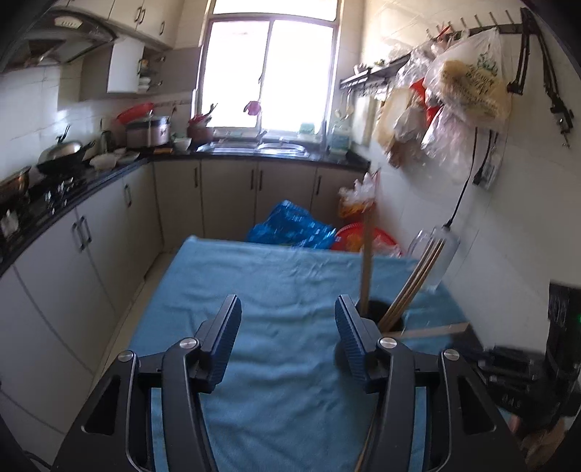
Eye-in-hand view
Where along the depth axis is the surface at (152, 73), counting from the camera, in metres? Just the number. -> 1.237
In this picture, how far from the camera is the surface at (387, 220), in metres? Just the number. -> 1.093
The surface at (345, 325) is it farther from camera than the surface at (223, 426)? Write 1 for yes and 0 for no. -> 0
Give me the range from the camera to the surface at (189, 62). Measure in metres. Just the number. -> 1.277
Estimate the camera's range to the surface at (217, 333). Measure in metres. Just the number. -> 0.087
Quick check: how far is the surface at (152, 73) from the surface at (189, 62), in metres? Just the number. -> 0.343
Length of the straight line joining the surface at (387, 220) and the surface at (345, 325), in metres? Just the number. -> 1.116
